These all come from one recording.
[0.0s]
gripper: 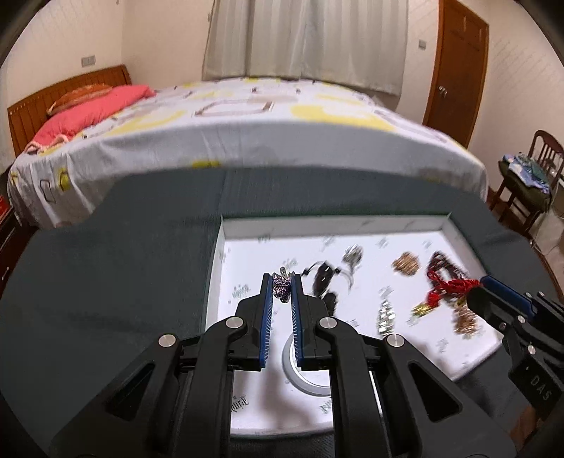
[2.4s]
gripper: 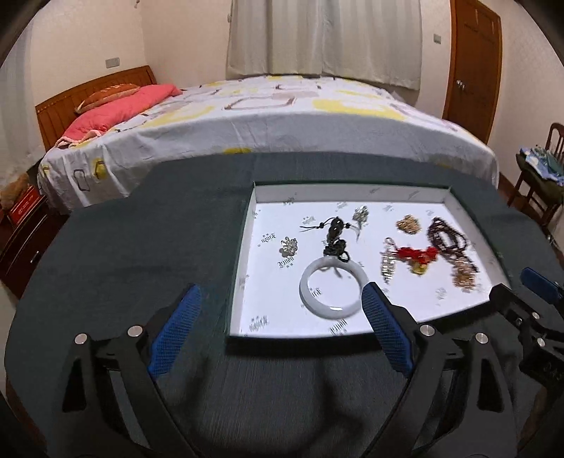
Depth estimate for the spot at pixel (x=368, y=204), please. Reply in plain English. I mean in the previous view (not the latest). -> Measured from the camera, the spot at pixel (x=368, y=204) is 351 millimeters away.
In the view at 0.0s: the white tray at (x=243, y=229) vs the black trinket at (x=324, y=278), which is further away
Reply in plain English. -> Of the white tray at (x=243, y=229) and the black trinket at (x=324, y=278), the more remote from the camera is the white tray.
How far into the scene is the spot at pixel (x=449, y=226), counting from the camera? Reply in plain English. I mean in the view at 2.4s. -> The spot at pixel (x=449, y=226) lies at roughly 254 millimeters from the camera.
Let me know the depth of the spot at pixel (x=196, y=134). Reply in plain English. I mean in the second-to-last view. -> The z-distance from the camera to the spot at pixel (x=196, y=134) is 429 millimeters.
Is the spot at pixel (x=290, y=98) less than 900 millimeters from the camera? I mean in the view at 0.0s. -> yes
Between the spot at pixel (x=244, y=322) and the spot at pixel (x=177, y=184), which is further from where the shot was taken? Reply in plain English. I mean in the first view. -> Between the spot at pixel (x=177, y=184) and the spot at pixel (x=244, y=322), the greater distance from the camera belongs to the spot at pixel (x=177, y=184).
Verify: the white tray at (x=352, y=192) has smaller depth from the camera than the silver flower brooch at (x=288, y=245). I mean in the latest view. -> no
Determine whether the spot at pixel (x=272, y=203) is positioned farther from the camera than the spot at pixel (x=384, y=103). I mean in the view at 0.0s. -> no
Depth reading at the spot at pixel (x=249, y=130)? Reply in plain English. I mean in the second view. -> The picture puts the spot at pixel (x=249, y=130) at a depth of 502 millimeters.
